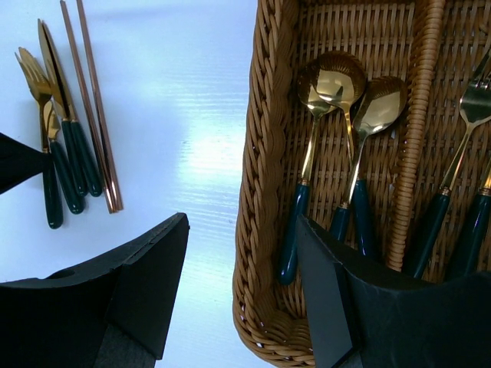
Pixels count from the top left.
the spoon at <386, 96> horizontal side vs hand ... right
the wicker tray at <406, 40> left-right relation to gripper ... right
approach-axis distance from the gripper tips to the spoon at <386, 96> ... 4.1 inches
